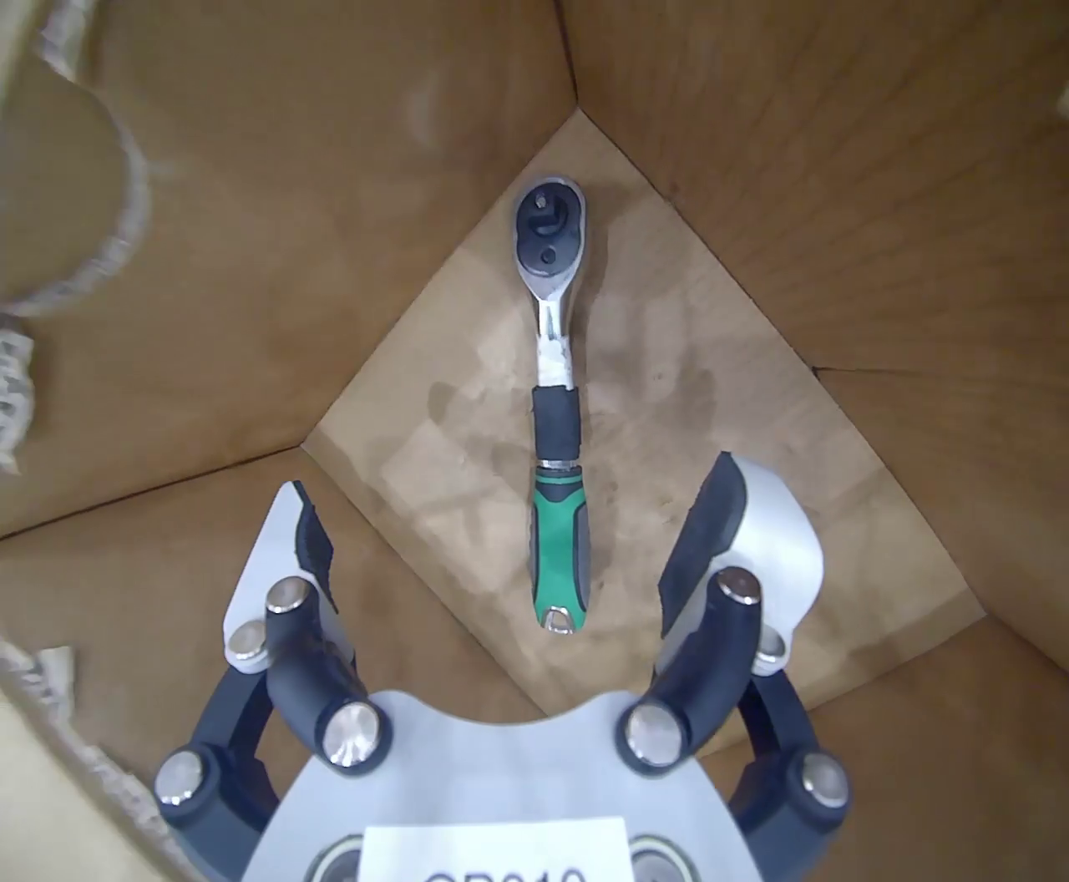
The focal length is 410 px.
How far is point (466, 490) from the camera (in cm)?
22.7
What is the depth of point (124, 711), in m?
0.117
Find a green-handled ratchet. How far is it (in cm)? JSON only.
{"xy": [551, 212], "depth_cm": 16.3}
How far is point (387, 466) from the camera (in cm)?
23.5
